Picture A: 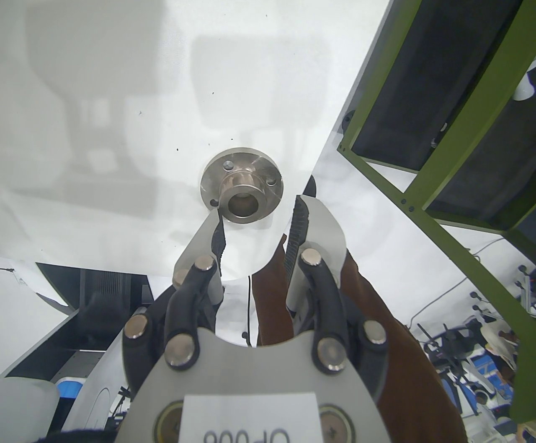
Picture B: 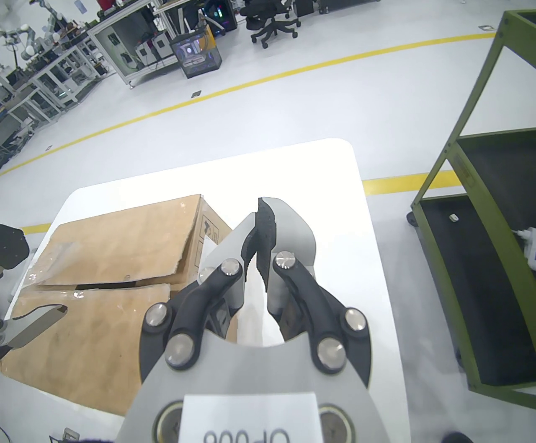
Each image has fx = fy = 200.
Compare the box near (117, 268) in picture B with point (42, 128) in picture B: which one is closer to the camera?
The box near (117, 268) in picture B.
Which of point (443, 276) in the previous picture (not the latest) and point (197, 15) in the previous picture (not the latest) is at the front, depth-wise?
Point (197, 15) in the previous picture (not the latest).
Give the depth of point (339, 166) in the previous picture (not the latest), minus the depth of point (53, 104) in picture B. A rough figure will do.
-2.74 m.
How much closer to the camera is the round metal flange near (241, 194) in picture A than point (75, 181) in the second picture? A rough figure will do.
1.95 m.
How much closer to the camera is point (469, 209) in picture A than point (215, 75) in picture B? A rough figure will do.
1.86 m.
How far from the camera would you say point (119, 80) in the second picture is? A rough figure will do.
3.50 m.
